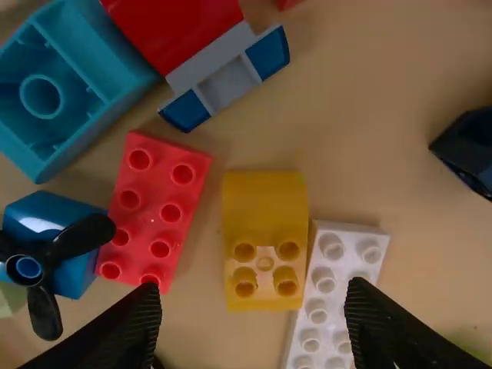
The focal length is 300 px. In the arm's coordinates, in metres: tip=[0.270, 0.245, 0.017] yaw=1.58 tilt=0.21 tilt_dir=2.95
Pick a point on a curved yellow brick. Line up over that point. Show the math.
Curved yellow brick: at (265, 238)
Spot straight below the gripper: (251, 262)
Offset right in the picture ≈ 0.006 m
Offset up in the picture ≈ 0.010 m
Picture right, in the arm's axes = (cos(yaw), sin(yaw)) = (cos(1.58), sin(1.58)) = (-0.009, 1.000)
Picture up, in the arm's axes = (-sin(yaw), cos(yaw)) = (-1.000, -0.009)
Move = offset right × picture right + offset up × picture up = 0.006 × (-0.009, 1.000) + 0.010 × (-1.000, -0.009) = (-0.010, 0.006) m
Target = tip + move = (0.270, 0.245) + (-0.010, 0.006) = (0.260, 0.251) m
Distance to move = √((-0.010)² + 0.006²) = 0.012 m
Lined up already (within 0.02 m)? 0.012 < 0.02, so yes
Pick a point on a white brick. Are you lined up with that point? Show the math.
White brick: at (334, 284)
Spot straight below the gripper: (251, 262)
Offset right in the picture ≈ 0.037 m
Offset up in the picture ≈ -0.016 m
Picture right, in the arm's axes = (cos(yaw), sin(yaw)) = (cos(1.58), sin(1.58)) = (-0.009, 1.000)
Picture up, in the arm's axes = (-sin(yaw), cos(yaw)) = (-1.000, -0.009)
Move = offset right × picture right + offset up × picture up = 0.037 × (-0.009, 1.000) + (-0.016) × (-1.000, -0.009) = (0.016, 0.037) m
Target = tip + move = (0.270, 0.245) + (0.016, 0.037) = (0.286, 0.282) m
Distance to move = √(0.016² + 0.037²) = 0.040 m
Lined up (within 0.02 m)? 0.040 ≥ 0.02, so no
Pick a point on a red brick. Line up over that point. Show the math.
Red brick: at (154, 207)
Spot straight below the gripper: (251, 262)
Offset right in the picture ≈ -0.038 m
Offset up in the picture ≈ 0.020 m
Picture right, in the arm's axes = (cos(yaw), sin(yaw)) = (cos(1.58), sin(1.58)) = (-0.009, 1.000)
Picture up, in the arm's axes = (-sin(yaw), cos(yaw)) = (-1.000, -0.009)
Move = offset right × picture right + offset up × picture up = -0.038 × (-0.009, 1.000) + 0.020 × (-1.000, -0.009) = (-0.020, -0.038) m
Target = tip + move = (0.270, 0.245) + (-0.020, -0.038) = (0.250, 0.207) m
Distance to move = √((-0.020)² + (-0.038)²) = 0.043 m
Lined up already (within 0.02 m)? 0.043 ≥ 0.02, so no
